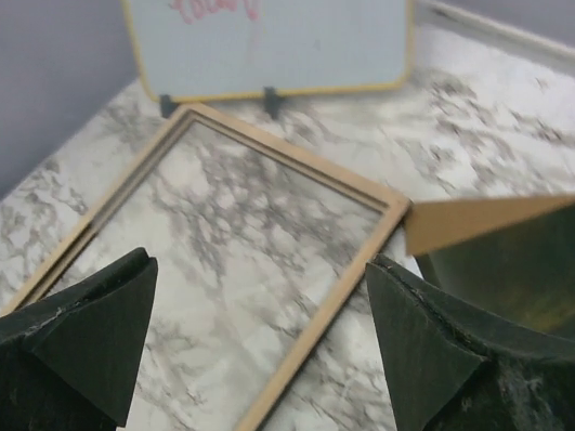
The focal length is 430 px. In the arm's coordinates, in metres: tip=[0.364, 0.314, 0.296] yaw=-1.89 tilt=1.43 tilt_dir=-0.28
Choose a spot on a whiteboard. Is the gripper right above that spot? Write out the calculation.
Whiteboard: at (230, 22)
Spot straight below the gripper: (351, 388)
Gap right in the picture ≈ -0.090 m
Gap up in the picture ≈ 0.394 m
Picture right, in the arm's axes = (cos(yaw), sin(yaw)) = (cos(-1.89), sin(-1.89)) = (-0.314, -0.949)
Picture up, in the arm's axes = (-sin(yaw), cos(yaw)) = (0.949, -0.314)
Move = gap right · picture right + gap up · picture up = -0.090 · (-0.314, -0.949) + 0.394 · (0.949, -0.314) = (0.402, -0.038) m
Goal = tip + move = (0.364, 0.314) + (0.402, -0.038) = (0.766, 0.276) m
Distance to move = √(0.402² + (-0.038)²) = 0.404 m
Lined up (within 0.02 m)? 0.404 ≥ 0.02, so no
